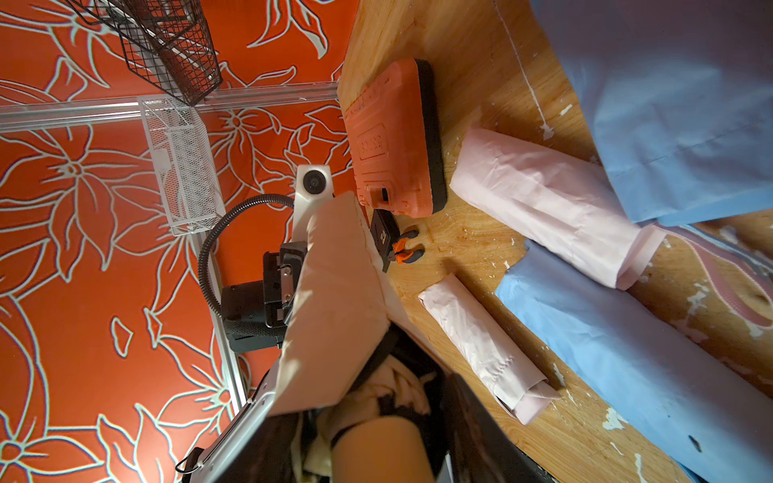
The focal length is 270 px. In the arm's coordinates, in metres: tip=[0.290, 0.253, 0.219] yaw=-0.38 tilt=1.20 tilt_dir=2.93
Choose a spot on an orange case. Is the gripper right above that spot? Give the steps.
Orange case: at (390, 119)
Spot straight below the gripper: (695, 257)
Error right in the image ≈ -0.315 m
Error up in the image ≈ 0.001 m
Image right, in the arm's axes = (cos(yaw), sin(yaw)) = (cos(-0.38), sin(-0.38)) = (0.929, -0.371)
Image up, in the arm's axes = (-sin(yaw), cos(yaw)) = (0.371, 0.929)
Move = error right × image right + error up × image up = -0.315 × (0.929, -0.371) + 0.001 × (0.371, 0.929) = (-0.292, 0.118) m
New position = tip + move = (0.290, 0.253) + (-0.292, 0.118) = (-0.002, 0.371) m
Distance to move = √((-0.292)² + 0.118²) = 0.315 m
Lined up (within 0.02 m)? 0.315 ≥ 0.02, so no
